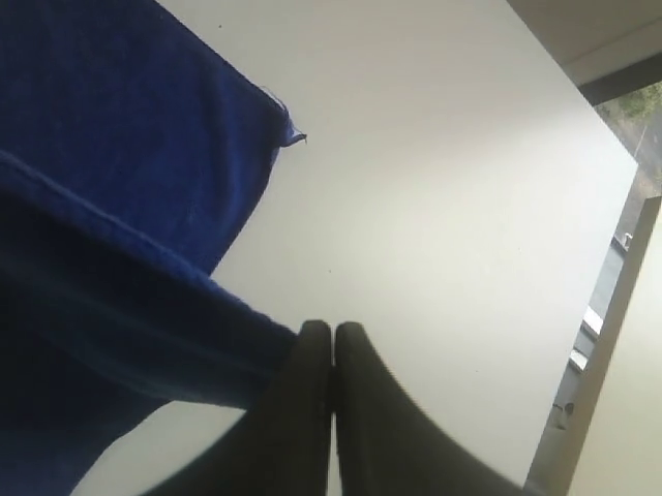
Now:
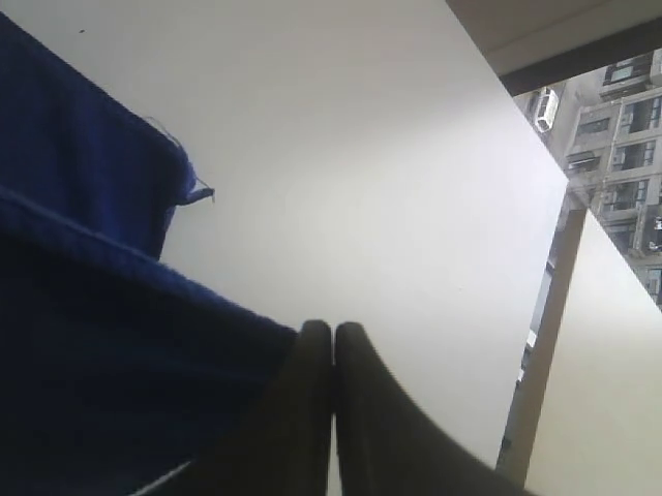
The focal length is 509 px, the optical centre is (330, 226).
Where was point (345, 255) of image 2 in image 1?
[410, 202]
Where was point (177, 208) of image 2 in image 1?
[280, 149]
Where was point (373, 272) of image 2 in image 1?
[435, 218]
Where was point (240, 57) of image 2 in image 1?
[328, 45]
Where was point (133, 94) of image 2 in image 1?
[252, 70]
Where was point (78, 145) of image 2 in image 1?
[216, 102]
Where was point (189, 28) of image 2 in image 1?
[292, 24]
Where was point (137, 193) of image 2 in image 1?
[253, 138]
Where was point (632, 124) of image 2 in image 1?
out of view
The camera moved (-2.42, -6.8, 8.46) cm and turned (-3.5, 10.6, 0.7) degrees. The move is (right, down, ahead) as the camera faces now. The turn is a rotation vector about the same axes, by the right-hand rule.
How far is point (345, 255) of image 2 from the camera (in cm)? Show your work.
In image 1: (410, 202)
Lens distortion: small
Corrected for the turn = (410, 202) rotated by (3.5, -10.6, -0.7) degrees = (315, 171)
Disparity in y = 171 - 255 = -84 px
Pixels from centre = 171 - 226 = -55 px
Depth = (focal length · move down - pixels from centre · move ahead) / disparity = (509 · (-6.8) - (-55) · 8.46) / (-84) = (-3461.2 - (-465.3)) / (-84) = -2995.9 / (-84) = 35.7 cm
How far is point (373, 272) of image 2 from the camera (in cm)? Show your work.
In image 1: (435, 218)
Lens distortion: small
Corrected for the turn = (435, 218) rotated by (3.5, -10.6, -0.7) degrees = (339, 187)
Disparity in y = 187 - 272 = -85 px
Pixels from centre = 187 - 226 = -39 px
Depth = (focal length · move down - pixels from centre · move ahead) / disparity = (509 · (-6.8) - (-39) · 8.46) / (-85) = (-3461.2 - (-329.94)) / (-85) = -3131.26 / (-85) = 36.8 cm
